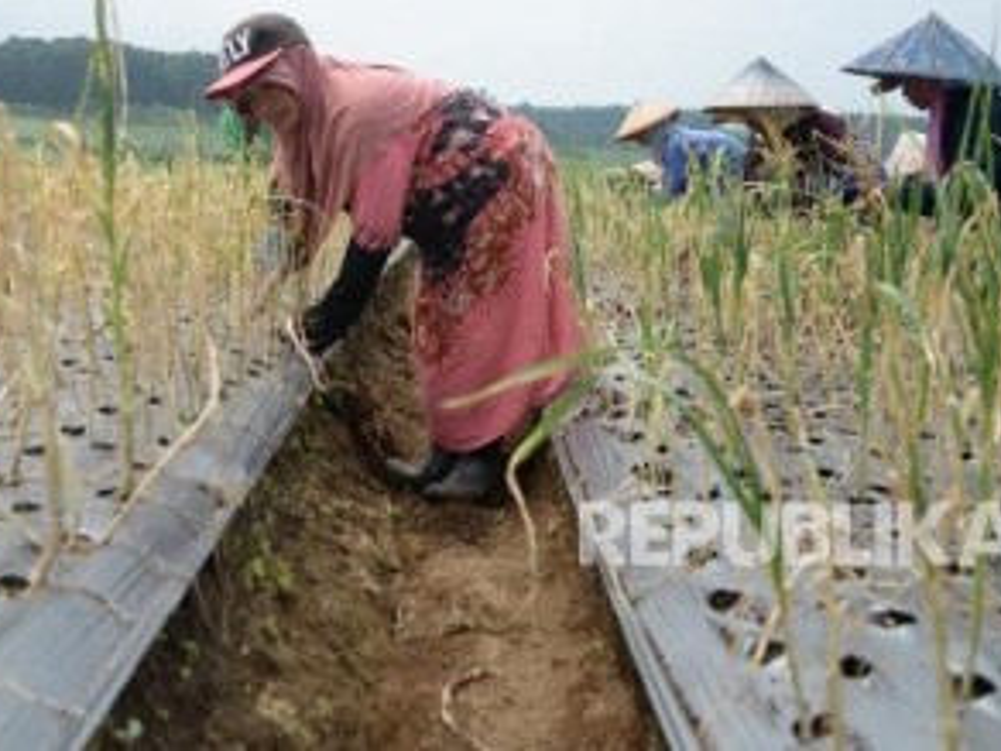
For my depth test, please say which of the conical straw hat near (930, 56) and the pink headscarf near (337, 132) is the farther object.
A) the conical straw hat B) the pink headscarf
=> A
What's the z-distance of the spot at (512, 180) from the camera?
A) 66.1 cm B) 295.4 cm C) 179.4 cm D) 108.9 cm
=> B
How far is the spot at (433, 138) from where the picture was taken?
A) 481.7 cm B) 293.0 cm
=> B
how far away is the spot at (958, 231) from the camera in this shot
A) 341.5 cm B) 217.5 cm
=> B
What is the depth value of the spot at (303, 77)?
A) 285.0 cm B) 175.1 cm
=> A
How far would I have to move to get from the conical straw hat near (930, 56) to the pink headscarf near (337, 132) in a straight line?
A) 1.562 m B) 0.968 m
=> A
